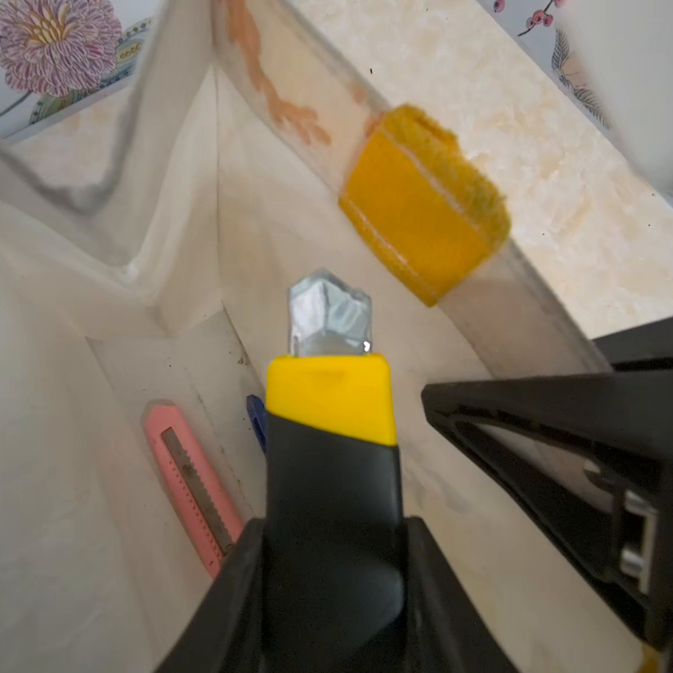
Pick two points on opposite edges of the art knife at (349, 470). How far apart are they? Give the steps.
Real size: about 2.9 cm
Edge pixels: (268, 469), (399, 471)
Size in pixels = sqrt((399 - 268)^2 + (471 - 469)^2) = 131 px
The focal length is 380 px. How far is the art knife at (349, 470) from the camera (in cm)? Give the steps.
Distance from the camera = focal length * real size / size in pixels = 380 * 2.9 / 131 = 8.4 cm
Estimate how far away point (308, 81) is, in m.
0.088
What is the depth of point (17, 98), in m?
0.282
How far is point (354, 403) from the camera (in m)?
0.085
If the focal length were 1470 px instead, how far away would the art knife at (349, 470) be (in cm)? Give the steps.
Distance from the camera = focal length * real size / size in pixels = 1470 * 2.9 / 131 = 32.5 cm
